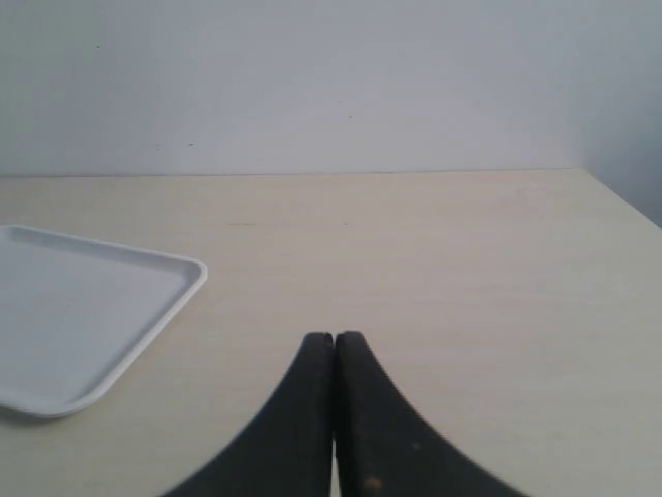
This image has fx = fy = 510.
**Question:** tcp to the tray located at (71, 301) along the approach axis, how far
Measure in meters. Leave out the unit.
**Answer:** 0.294

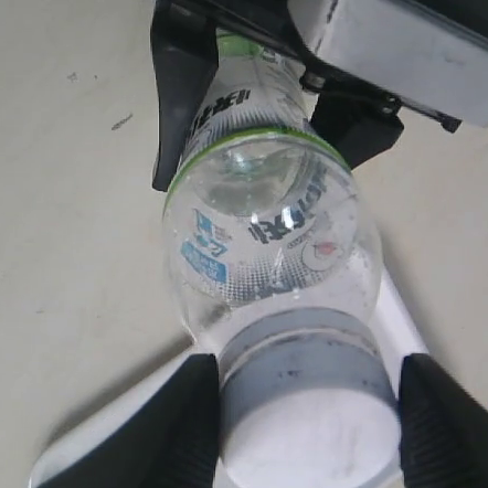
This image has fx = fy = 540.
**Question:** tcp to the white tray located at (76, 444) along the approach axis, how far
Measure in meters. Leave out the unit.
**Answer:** 0.170

